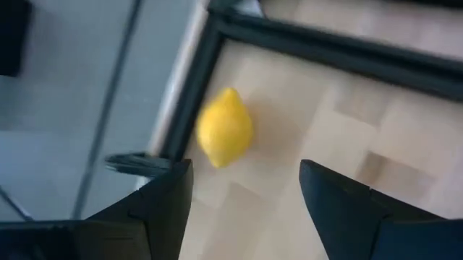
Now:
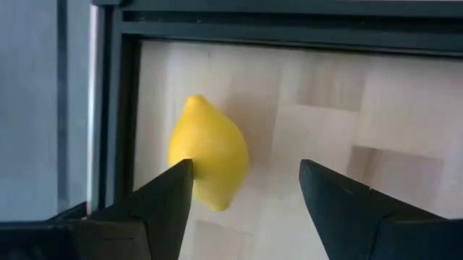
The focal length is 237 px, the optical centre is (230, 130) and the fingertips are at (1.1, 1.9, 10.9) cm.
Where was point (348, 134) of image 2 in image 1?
[366, 141]
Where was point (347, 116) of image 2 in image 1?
[367, 128]
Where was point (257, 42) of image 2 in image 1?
[314, 58]
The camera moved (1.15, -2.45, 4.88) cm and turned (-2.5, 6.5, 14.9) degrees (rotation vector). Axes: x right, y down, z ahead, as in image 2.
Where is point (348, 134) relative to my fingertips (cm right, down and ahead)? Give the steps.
Same point in image 1: (366, 141)
Lens distortion: small
With the camera's turn undone = (366, 141) rotated by (2.5, -6.5, -14.9) degrees = (330, 100)
Parallax in y = 100 - 134 = -34 px
Pixels from centre = 100 - 130 = -30 px
Depth = (focal length · move down - pixels from centre · move ahead) / parallax = (237 · (-2.45) - (-30) · 4.88) / (-34) = (-580.65 - (-146.4)) / (-34) = -434.25 / (-34) = 12.8 cm
Right of the camera = (x - centre x) · depth / focal length = (348 - 230) · 12.8 / 237 = 6.4 cm
Down from the camera = (y - centre y) · depth / focal length = (134 - 130) · 12.8 / 237 = 0.2 cm
From the fingertips = (right, down, depth) - fingertips = (6.4, 0.2, 12.8) - (1.1, 1.9, 10.9) = (5.3, -1.7, 1.9) cm
Between the fingers? no
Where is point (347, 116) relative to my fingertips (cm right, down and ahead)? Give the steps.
Same point in image 1: (367, 128)
Lens distortion: small
With the camera's turn undone = (367, 128) rotated by (2.5, -6.5, -14.9) degrees = (328, 88)
Parallax in y = 88 - 116 = -28 px
Pixels from centre = 88 - 130 = -42 px
Depth = (focal length · move down - pixels from centre · move ahead) / parallax = (237 · (-2.45) - (-42) · 4.88) / (-28) = (-580.65 - (-204.96)) / (-28) = -375.69 / (-28) = 13.4 cm
Right of the camera = (x - centre x) · depth / focal length = (347 - 230) · 13.4 / 237 = 6.6 cm
Down from the camera = (y - centre y) · depth / focal length = (116 - 130) · 13.4 / 237 = -0.8 cm
From the fingertips = (right, down, depth) - fingertips = (6.6, -0.8, 13.4) - (1.1, 1.9, 10.9) = (5.5, -2.7, 2.5) cm
Between the fingers? no
